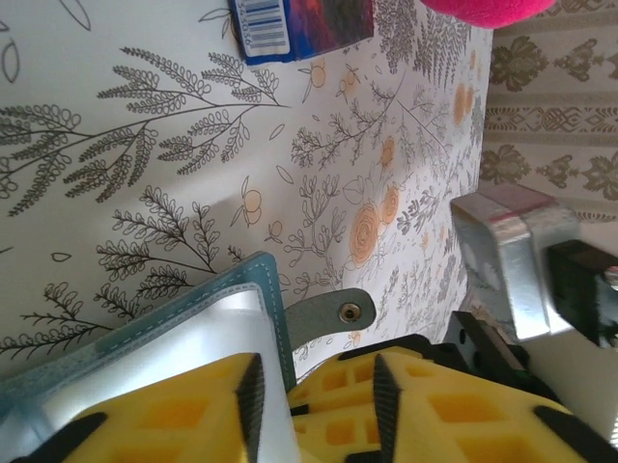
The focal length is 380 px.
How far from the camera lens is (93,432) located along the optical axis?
0.057 metres

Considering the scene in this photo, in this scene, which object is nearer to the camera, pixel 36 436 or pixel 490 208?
pixel 36 436

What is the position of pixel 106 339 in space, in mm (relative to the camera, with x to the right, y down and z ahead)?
(-52, 27, 95)

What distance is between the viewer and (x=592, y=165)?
1.614 feet

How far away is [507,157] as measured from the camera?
54.7 cm

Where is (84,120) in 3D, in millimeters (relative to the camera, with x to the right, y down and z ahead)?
(-55, -27, 90)

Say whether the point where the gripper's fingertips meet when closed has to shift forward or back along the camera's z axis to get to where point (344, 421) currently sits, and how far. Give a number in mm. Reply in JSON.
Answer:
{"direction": "forward", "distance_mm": 32}

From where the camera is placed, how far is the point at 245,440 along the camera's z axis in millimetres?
74

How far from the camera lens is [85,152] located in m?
0.092

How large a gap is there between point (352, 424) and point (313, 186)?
0.102 m

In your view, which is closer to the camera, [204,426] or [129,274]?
[204,426]

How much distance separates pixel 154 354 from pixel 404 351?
0.309 ft

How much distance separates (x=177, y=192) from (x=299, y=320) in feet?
0.260

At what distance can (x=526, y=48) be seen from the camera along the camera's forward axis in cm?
48.6

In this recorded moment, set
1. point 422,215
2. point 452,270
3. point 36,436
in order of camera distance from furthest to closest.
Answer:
point 452,270 → point 422,215 → point 36,436

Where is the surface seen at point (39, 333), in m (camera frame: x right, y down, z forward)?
(-0.066, 0.024, 0.090)

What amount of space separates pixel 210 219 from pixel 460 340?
0.115 metres

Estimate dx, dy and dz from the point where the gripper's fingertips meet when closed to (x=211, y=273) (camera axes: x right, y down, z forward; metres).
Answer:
(-0.038, -0.020, 0.040)

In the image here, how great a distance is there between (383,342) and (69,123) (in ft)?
0.439

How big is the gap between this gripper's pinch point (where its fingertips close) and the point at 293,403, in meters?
0.057

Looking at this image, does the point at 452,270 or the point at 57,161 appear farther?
the point at 452,270

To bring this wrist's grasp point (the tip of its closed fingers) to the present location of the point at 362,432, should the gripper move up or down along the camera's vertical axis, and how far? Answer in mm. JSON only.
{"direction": "down", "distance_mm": 30}

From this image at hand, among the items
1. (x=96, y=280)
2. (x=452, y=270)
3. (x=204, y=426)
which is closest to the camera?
(x=204, y=426)

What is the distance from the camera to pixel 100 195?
0.097 metres

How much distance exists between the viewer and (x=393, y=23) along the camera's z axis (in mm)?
220

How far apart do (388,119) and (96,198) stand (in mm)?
186

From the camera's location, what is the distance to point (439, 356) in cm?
14.6
